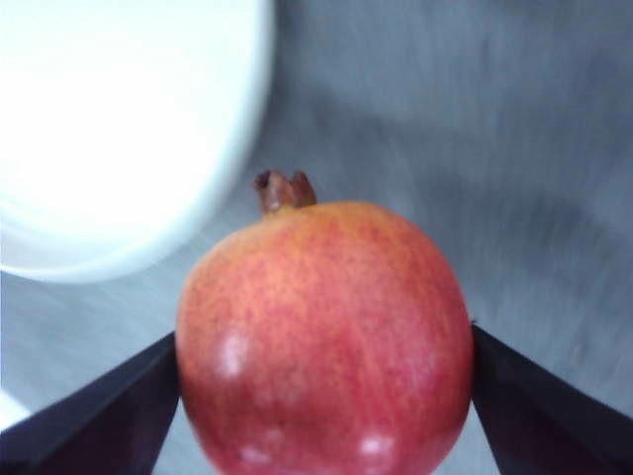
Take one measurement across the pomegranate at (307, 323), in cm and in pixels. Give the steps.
Actual size ~ 6.7 cm
Endpoints: (177, 323), (469, 323)
Size in pixels = 469 - 177 = 292 px
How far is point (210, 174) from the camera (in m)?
0.18
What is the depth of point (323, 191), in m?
0.18
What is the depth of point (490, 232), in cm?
17.1
